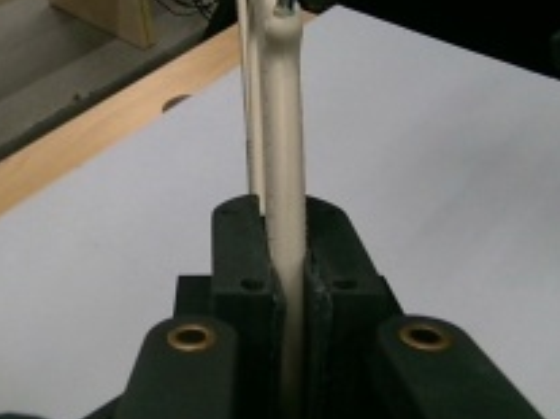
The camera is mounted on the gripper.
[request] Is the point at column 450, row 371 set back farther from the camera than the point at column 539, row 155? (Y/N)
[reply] N
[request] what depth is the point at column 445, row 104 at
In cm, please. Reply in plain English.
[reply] Depth: 59.6 centimetres.
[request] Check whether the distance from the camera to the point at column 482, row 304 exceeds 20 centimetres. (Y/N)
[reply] Y
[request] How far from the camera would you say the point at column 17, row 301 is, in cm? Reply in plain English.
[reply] Depth: 43.5 centimetres.
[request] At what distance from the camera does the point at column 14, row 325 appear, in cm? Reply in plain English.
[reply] About 41.9 centimetres from the camera.
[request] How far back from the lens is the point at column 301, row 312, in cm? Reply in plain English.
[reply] 8.7 centimetres or so.
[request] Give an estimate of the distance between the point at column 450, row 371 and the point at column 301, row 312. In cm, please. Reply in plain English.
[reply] Best guess: 2.7 centimetres.
